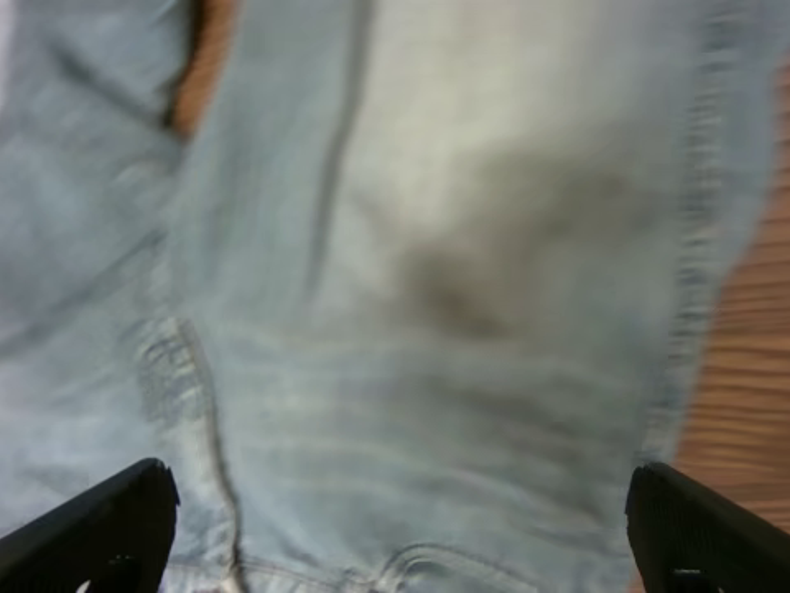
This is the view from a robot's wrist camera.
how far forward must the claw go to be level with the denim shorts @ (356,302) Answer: Approximately 6.7in.
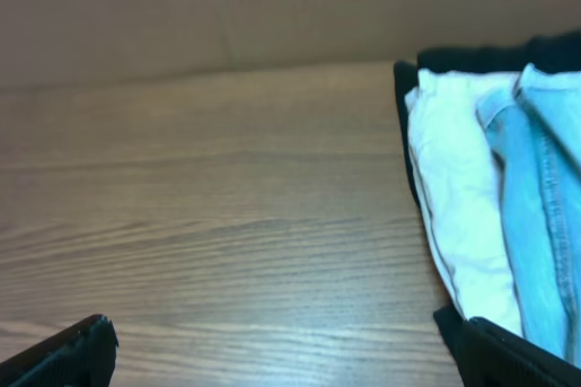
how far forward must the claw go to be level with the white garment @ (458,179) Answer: Approximately 11.2in.
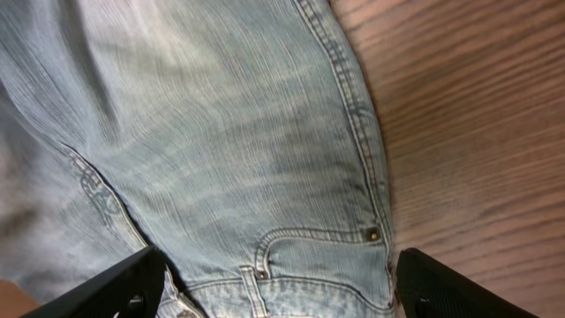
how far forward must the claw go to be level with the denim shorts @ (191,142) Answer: Approximately 5.4in.
